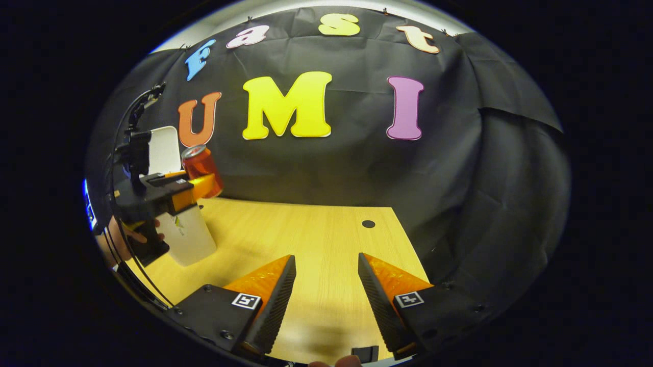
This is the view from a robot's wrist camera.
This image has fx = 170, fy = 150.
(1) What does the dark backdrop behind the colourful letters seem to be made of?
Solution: It seems to be made of black fabric.
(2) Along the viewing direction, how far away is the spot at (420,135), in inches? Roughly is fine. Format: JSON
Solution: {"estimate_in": 21}
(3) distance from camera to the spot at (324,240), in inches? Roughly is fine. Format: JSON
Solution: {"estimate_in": 21}
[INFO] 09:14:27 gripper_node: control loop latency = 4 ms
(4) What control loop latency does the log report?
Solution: The log reports a control loop latency of 4 ms.
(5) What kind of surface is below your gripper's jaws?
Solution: It is a light, wood-look tabletop.
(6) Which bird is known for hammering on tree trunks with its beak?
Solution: The woodpecker
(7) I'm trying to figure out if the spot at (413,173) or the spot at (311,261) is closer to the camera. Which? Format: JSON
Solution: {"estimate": "spot at (311,261)"}
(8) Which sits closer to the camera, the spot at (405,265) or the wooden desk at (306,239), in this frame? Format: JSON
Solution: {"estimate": "spot at (405,265)"}
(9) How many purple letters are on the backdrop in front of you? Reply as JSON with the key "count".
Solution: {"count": 1}
